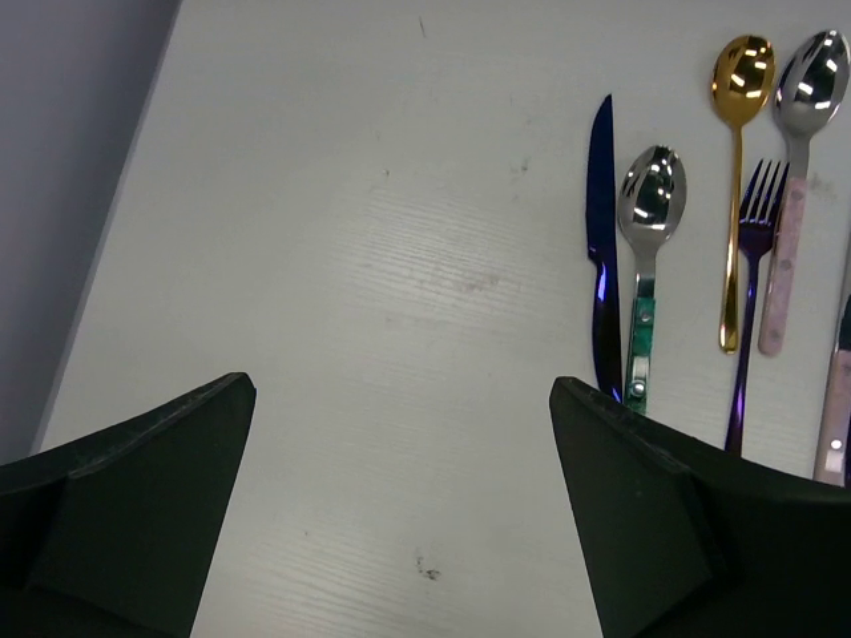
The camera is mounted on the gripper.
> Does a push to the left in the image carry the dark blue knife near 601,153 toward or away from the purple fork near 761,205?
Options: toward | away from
away from
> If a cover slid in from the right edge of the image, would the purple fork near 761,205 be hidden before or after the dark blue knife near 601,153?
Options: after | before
before
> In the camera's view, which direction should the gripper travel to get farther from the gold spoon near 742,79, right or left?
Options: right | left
left
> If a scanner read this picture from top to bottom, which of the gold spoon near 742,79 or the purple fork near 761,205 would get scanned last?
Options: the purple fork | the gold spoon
the purple fork
